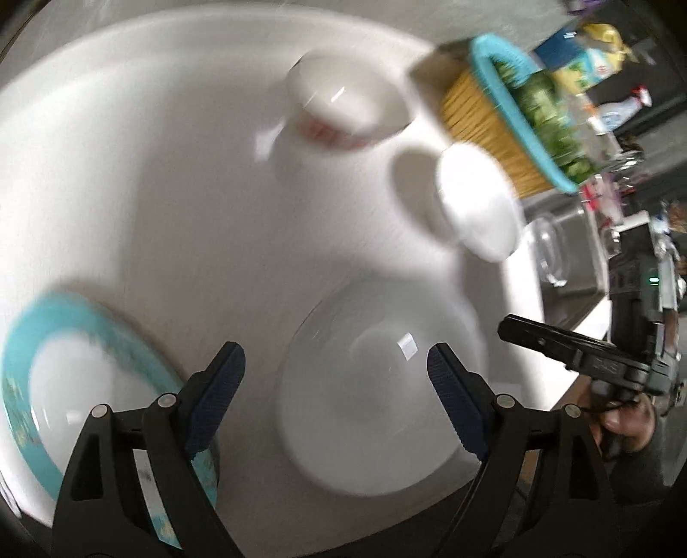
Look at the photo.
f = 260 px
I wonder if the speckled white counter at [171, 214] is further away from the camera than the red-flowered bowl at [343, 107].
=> No
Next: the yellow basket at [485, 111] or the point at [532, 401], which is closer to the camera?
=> The yellow basket at [485, 111]
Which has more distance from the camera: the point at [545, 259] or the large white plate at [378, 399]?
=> The point at [545, 259]
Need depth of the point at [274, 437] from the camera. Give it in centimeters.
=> About 16.9 cm
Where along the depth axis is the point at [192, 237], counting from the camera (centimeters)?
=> About 17.4 cm
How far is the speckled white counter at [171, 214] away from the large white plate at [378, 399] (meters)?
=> About 0.218 m
